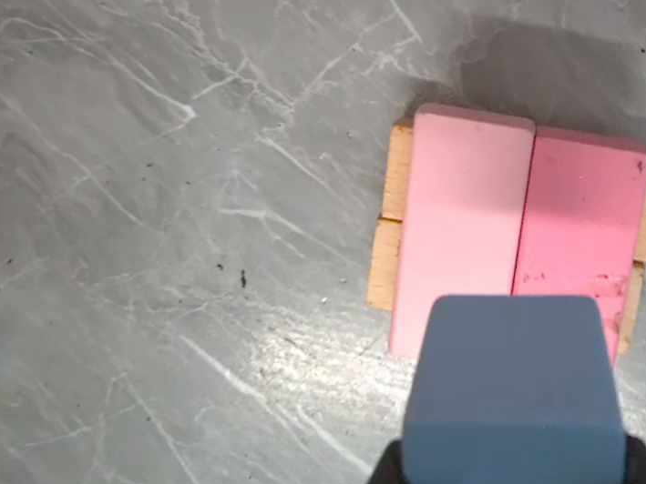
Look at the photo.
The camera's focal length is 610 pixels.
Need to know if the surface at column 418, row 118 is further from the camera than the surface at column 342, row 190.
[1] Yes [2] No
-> [2] No
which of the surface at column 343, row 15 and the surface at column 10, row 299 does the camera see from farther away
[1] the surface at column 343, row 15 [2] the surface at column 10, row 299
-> [2] the surface at column 10, row 299
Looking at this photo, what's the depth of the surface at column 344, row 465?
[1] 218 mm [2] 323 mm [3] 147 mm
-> [1] 218 mm
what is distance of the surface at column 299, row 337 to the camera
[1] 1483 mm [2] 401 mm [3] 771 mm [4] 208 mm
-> [4] 208 mm
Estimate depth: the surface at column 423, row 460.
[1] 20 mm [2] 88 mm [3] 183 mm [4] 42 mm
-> [2] 88 mm
